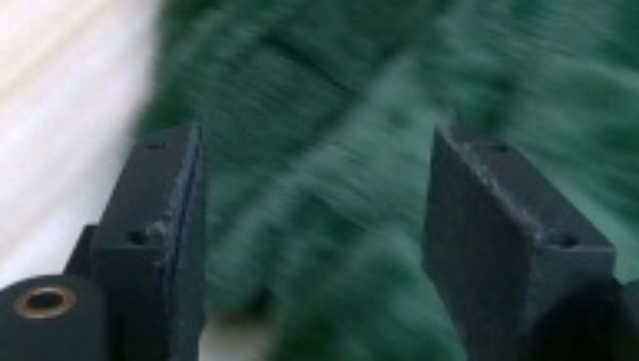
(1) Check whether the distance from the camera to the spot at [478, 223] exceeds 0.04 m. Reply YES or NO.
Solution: YES
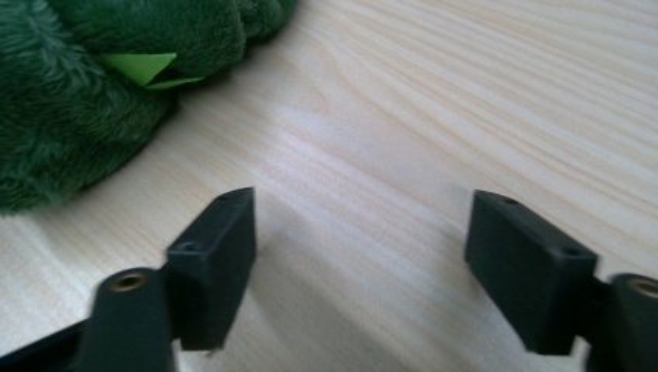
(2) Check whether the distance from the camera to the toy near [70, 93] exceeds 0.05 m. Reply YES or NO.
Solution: YES
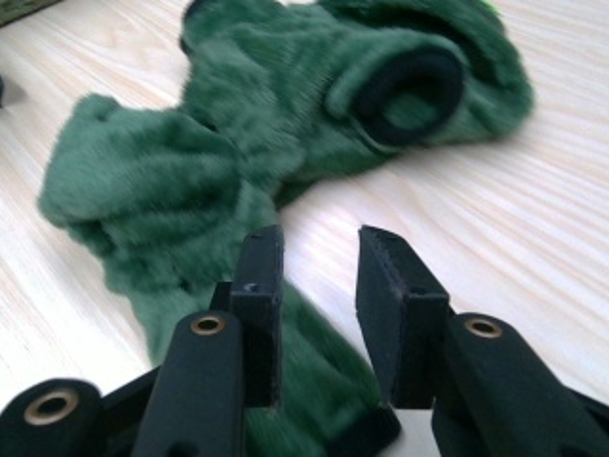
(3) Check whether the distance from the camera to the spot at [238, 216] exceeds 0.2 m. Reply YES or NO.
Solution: NO
